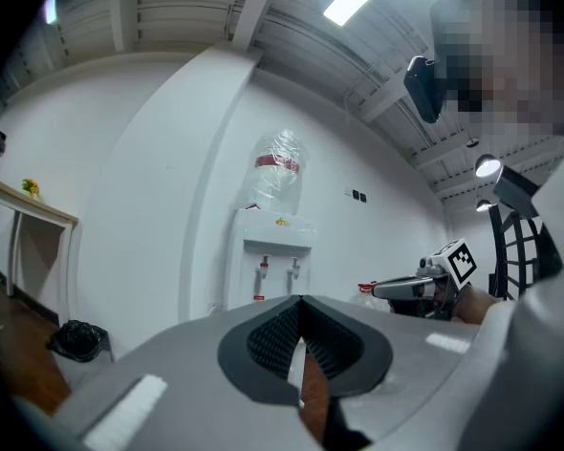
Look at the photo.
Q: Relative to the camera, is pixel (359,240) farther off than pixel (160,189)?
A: Yes
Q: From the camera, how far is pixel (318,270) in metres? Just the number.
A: 1.032
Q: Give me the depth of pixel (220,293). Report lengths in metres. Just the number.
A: 0.739
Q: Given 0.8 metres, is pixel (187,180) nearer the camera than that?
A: Yes
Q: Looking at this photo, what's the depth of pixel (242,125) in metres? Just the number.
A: 1.022
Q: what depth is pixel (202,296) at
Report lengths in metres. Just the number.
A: 0.698
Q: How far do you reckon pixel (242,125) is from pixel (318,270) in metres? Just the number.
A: 1.310
